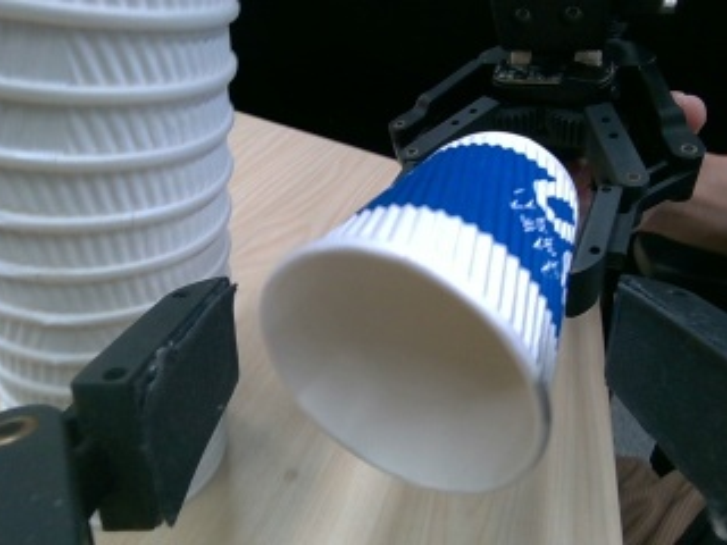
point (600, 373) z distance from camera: 318 mm
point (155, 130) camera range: 115 mm
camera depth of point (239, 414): 241 mm
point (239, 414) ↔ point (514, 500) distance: 137 mm
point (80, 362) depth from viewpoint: 137 mm
